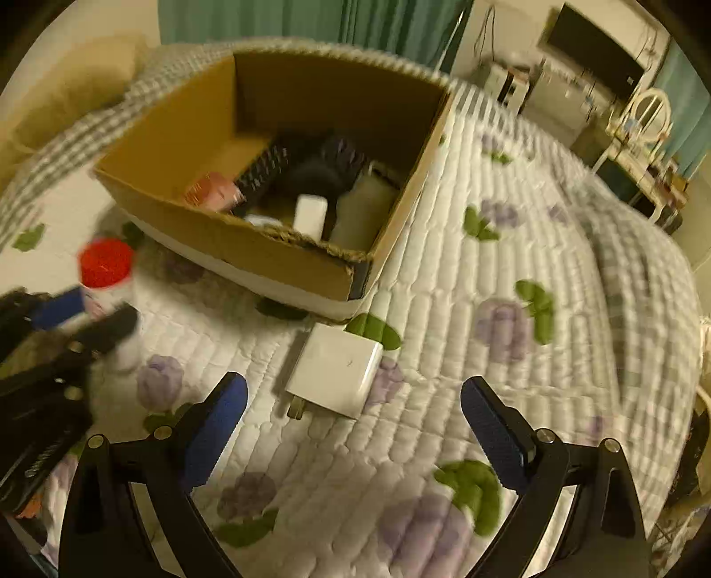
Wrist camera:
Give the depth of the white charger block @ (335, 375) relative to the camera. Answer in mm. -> 166 millimeters
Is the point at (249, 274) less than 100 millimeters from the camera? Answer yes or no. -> no
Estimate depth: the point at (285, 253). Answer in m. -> 0.116 meters
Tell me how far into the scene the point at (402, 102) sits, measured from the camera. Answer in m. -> 0.194 meters
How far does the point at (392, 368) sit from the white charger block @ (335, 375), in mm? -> 42 millimeters
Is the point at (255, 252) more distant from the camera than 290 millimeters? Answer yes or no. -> no
